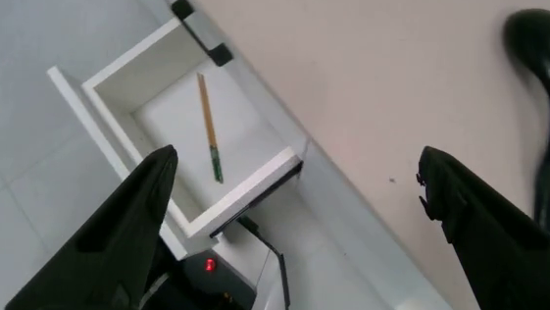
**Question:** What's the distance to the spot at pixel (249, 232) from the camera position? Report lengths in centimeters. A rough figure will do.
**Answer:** About 76 centimeters from the camera.

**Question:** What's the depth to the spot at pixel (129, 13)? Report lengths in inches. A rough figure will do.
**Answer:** Looks like 45 inches.

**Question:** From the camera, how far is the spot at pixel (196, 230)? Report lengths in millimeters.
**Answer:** Approximately 497 millimeters.

